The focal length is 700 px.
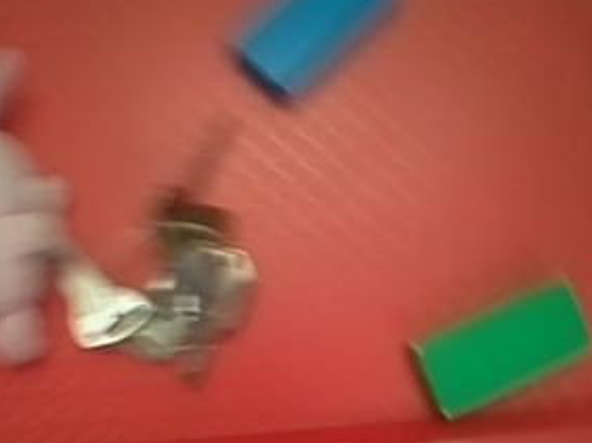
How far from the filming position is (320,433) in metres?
0.25

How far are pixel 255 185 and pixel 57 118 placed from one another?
0.258ft

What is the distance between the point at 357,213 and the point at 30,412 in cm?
14.3

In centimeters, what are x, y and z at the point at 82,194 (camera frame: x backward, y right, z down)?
(-26.3, -8.0, -1.1)

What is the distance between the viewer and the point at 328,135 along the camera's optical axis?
0.884 feet

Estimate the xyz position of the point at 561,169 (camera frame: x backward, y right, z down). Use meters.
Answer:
(-0.270, 0.102, -0.021)

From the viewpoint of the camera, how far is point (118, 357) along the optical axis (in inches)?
9.93

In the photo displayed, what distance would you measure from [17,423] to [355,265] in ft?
0.46

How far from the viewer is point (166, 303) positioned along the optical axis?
25.4 centimetres

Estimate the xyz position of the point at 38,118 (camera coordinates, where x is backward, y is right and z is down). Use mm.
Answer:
(-267, -97, -39)

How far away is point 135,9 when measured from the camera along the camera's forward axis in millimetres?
275

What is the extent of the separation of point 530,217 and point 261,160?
0.342 ft

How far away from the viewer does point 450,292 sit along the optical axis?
0.26 metres

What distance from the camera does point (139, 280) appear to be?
257mm

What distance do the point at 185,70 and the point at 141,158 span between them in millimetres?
38

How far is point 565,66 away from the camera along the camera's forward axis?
0.28m

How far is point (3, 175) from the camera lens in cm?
24.4

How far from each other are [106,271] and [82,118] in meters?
0.06
